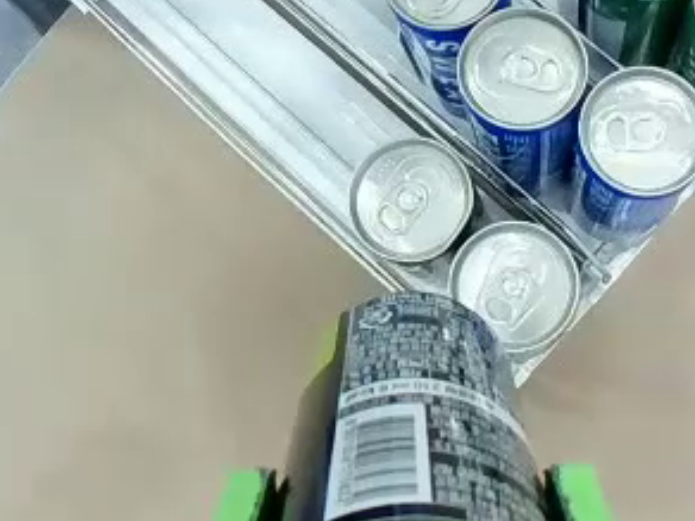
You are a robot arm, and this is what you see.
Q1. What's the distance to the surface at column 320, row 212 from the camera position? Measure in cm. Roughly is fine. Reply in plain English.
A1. The surface at column 320, row 212 sits 48 centimetres from the camera.

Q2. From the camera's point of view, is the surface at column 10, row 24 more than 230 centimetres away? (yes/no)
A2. no

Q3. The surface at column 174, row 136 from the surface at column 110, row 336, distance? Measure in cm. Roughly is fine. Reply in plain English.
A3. The vector from the surface at column 174, row 136 to the surface at column 110, row 336 has a length of 13 centimetres.

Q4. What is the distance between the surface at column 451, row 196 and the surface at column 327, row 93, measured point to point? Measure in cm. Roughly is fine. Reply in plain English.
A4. The distance of the surface at column 451, row 196 from the surface at column 327, row 93 is about 17 centimetres.

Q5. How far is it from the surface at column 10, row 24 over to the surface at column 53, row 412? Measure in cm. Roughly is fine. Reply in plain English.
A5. The real-world distance between the surface at column 10, row 24 and the surface at column 53, row 412 is approximately 133 centimetres.

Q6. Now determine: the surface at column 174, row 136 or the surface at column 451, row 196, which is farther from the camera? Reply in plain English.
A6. Comparing how far the surface at column 174, row 136 and the surface at column 451, row 196 are from the camera, the farther is the surface at column 174, row 136.

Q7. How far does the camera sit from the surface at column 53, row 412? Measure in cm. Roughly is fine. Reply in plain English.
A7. The surface at column 53, row 412 sits 51 centimetres from the camera.

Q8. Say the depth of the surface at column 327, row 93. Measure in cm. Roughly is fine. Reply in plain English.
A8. The surface at column 327, row 93 appears at a camera distance of 49 centimetres.

